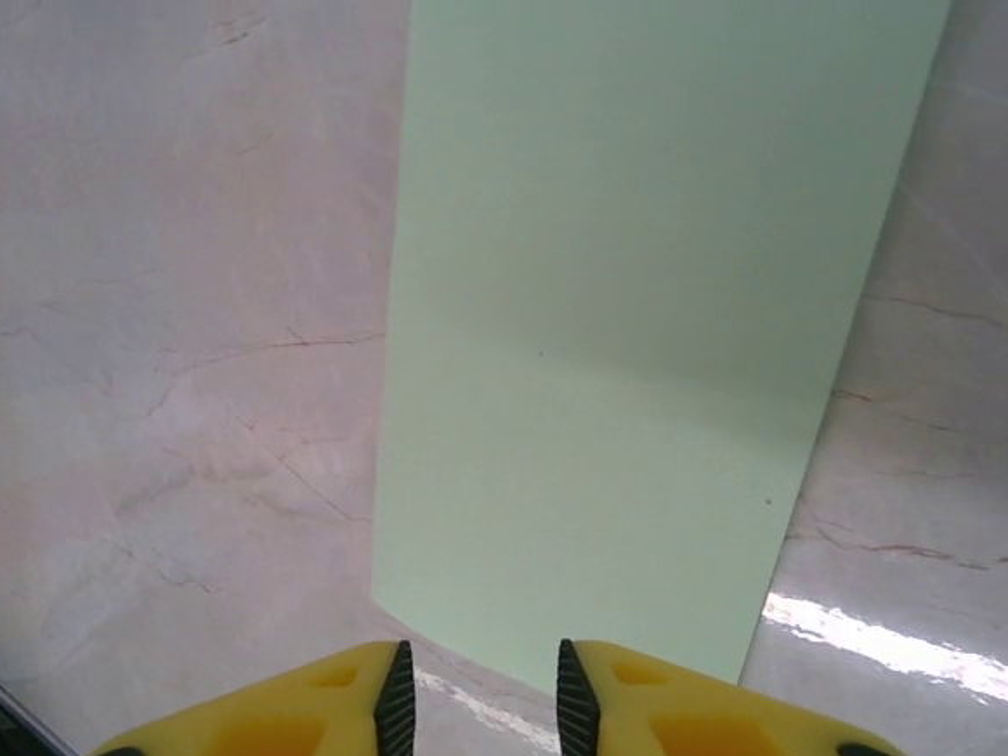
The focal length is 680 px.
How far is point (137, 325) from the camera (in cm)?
23.3
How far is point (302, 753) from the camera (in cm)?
7.1
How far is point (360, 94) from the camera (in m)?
0.158
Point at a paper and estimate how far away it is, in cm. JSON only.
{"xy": [621, 330], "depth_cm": 13.6}
